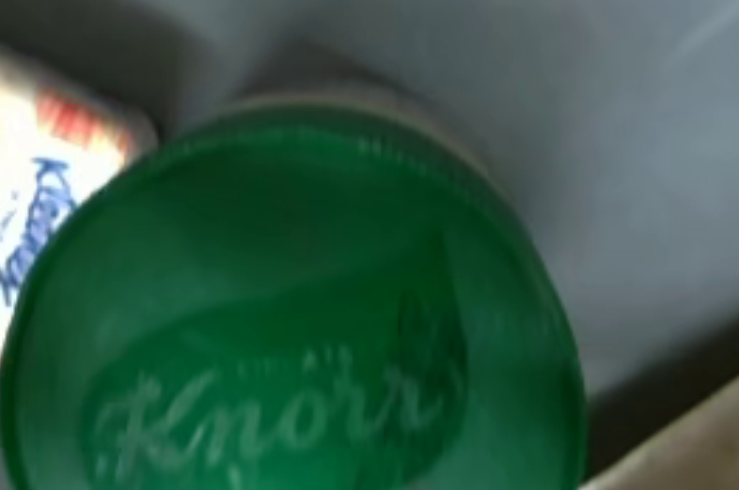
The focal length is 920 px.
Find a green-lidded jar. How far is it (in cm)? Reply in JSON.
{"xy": [291, 378], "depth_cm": 9.9}
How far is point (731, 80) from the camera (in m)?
0.176
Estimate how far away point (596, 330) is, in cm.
18.4
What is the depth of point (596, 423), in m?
0.186
